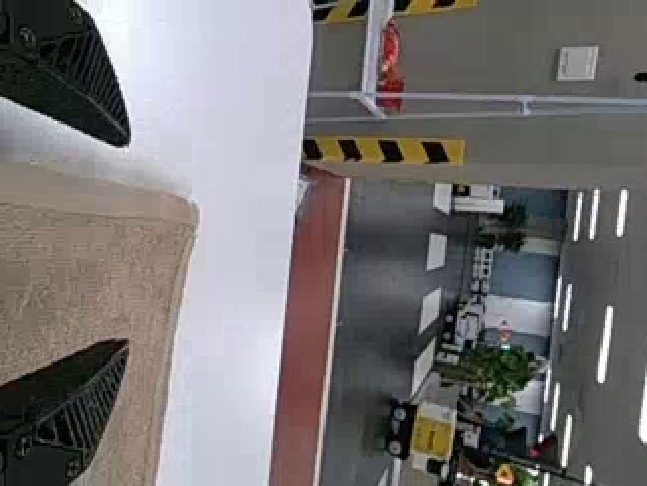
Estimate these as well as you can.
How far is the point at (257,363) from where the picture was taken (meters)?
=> 0.38
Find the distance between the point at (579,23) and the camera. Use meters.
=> 1.65
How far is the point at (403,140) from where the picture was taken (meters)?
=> 1.88
